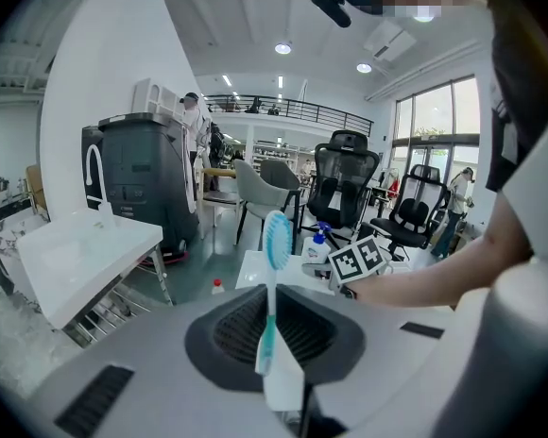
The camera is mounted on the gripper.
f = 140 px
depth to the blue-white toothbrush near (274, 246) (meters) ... 0.08
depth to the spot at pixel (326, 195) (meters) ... 1.23
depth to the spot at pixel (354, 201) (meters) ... 1.16
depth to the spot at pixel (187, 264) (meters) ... 0.94
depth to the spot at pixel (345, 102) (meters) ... 4.30
